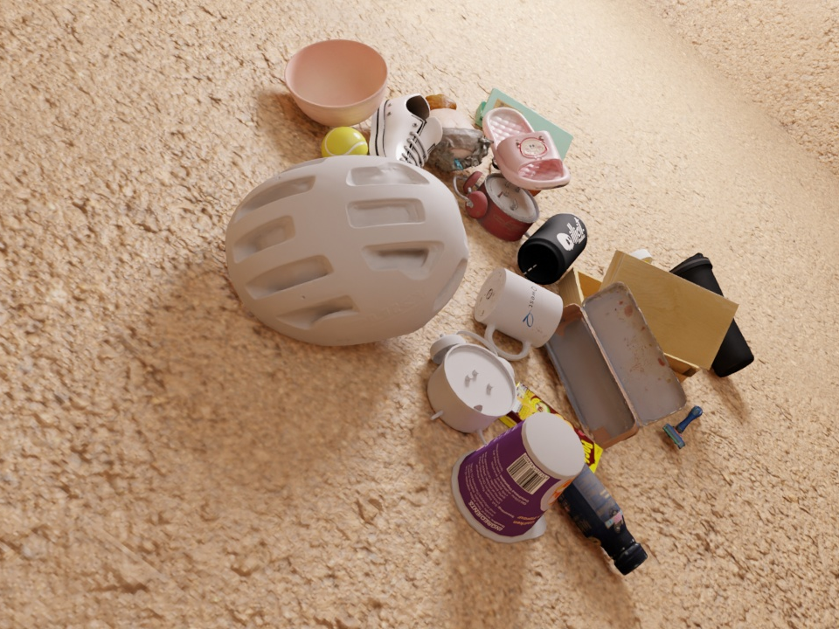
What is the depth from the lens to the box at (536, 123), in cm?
152.9
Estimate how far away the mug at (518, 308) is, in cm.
113.1
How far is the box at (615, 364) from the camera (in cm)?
113.7
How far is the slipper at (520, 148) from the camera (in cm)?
133.5
